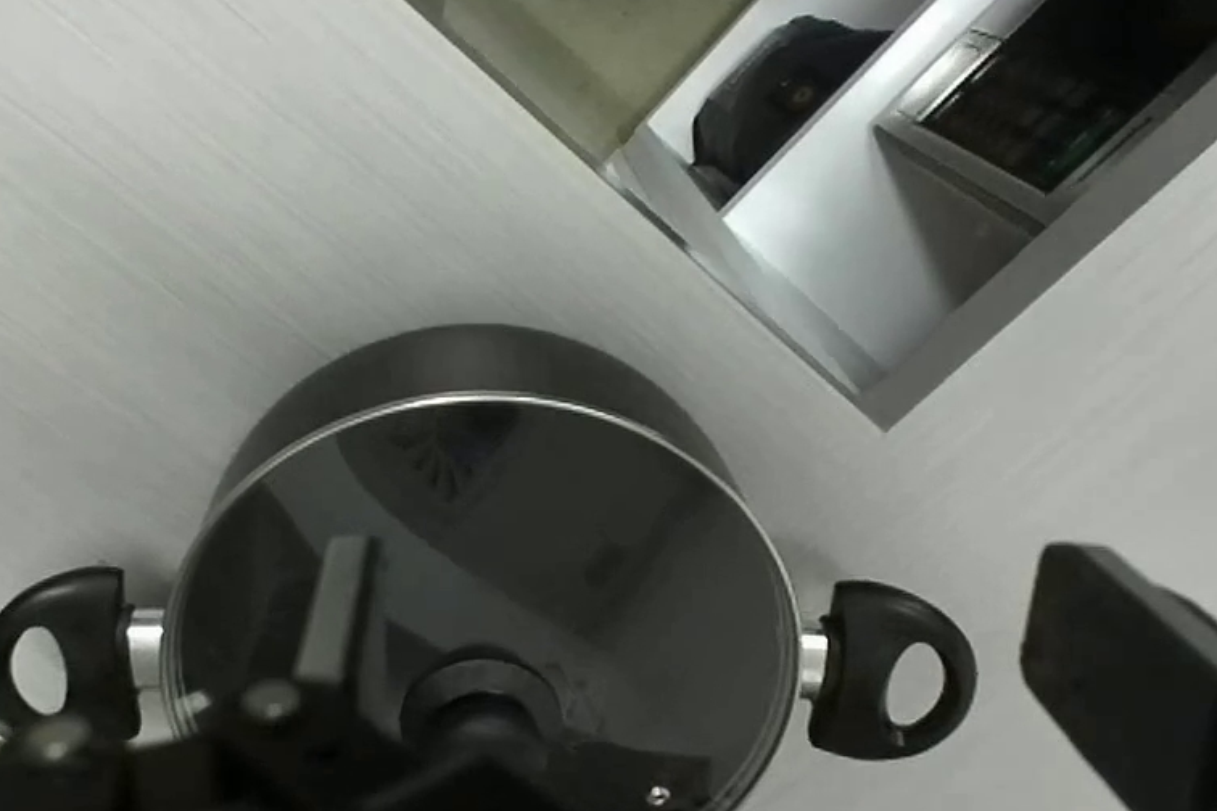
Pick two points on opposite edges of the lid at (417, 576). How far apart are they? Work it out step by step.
True size ~ 23.3 cm
Endpoints: (211, 521), (792, 678)
Size in the image = sqrt((792 - 211)**2 + (678 - 521)**2) = 602 px
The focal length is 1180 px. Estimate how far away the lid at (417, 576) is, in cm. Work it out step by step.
Depth = focal length * true size / size in the image = 1180 * 23.3 / 602 = 45.7 cm
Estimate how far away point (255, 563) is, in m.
0.455
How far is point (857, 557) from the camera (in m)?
0.566
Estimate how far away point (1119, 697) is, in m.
0.140
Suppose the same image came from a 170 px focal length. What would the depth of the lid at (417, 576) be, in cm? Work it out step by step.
Depth = focal length * true size / size in the image = 170 * 23.3 / 602 = 6.6 cm
